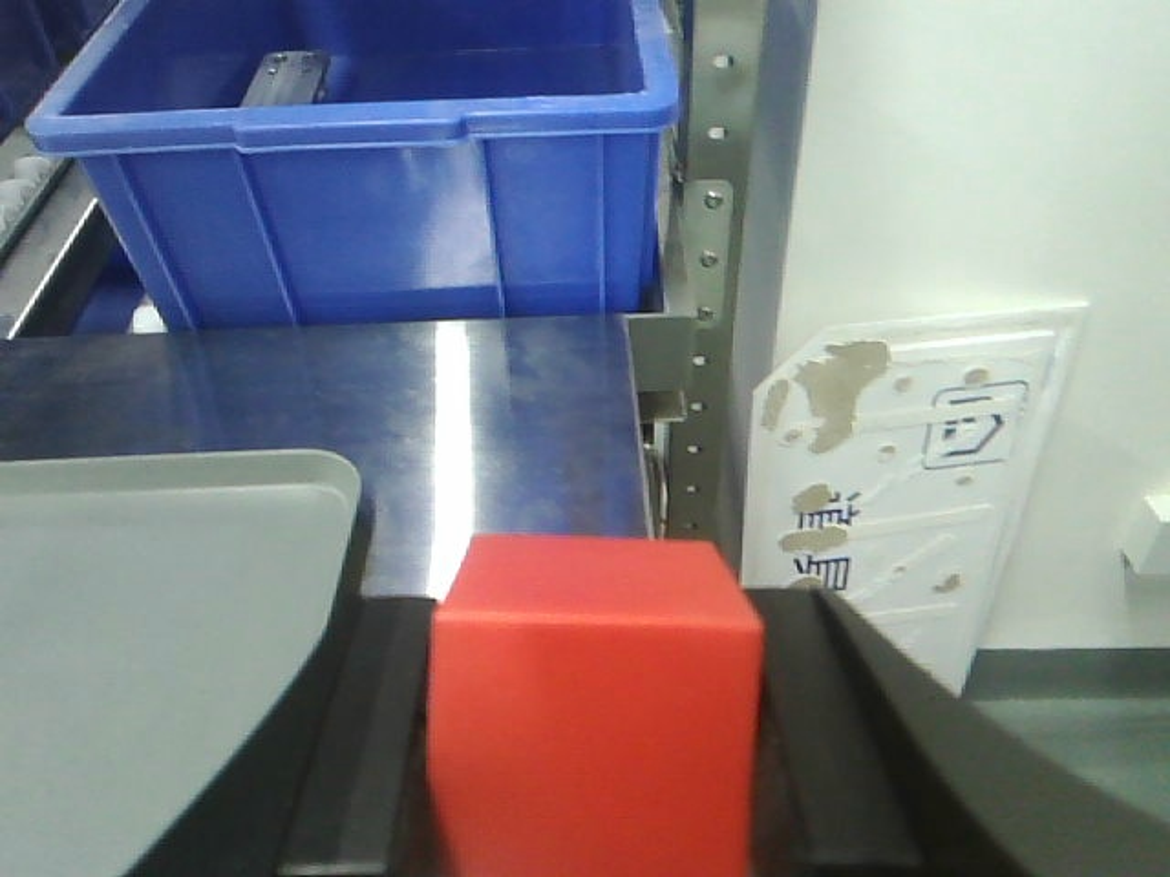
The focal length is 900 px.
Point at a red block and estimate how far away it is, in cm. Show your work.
Pixel: (589, 713)
Endpoints: (426, 705), (761, 705)
Size in pixels = 761 - 426 = 335 px
Real size: about 3.3 cm
Distance from the camera = focal length * real size / size in pixels = 900 * 3.3 / 335 = 8.9 cm
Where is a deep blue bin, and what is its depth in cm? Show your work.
Pixel: (384, 165)
Endpoints: (83, 164), (660, 164)
Size in pixels = 660 - 83 = 577 px
Real size: about 32.0 cm
Distance from the camera = focal length * real size / size in pixels = 900 * 32.0 / 577 = 49.9 cm
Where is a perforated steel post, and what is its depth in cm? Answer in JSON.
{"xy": [706, 274], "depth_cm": 73.0}
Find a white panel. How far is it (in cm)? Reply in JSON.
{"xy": [914, 474], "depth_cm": 95.8}
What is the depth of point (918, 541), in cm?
101.6
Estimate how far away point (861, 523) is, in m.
0.987
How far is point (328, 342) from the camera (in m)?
0.564
